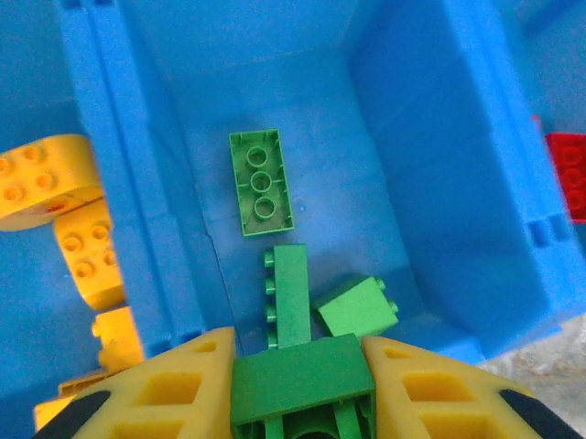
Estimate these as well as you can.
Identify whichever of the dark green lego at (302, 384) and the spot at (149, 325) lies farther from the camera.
The spot at (149, 325)
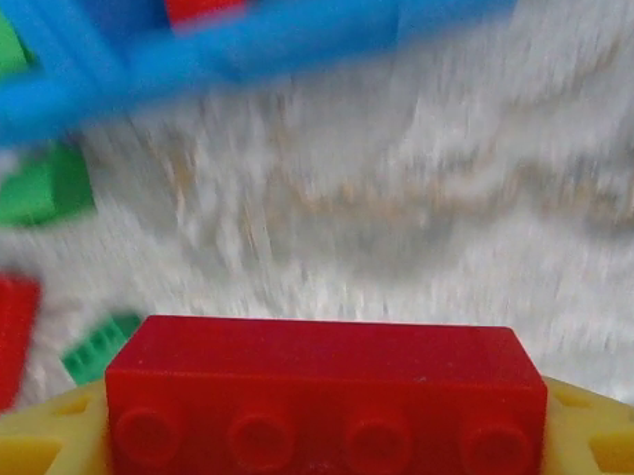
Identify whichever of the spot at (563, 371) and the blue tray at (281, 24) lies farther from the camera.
The spot at (563, 371)
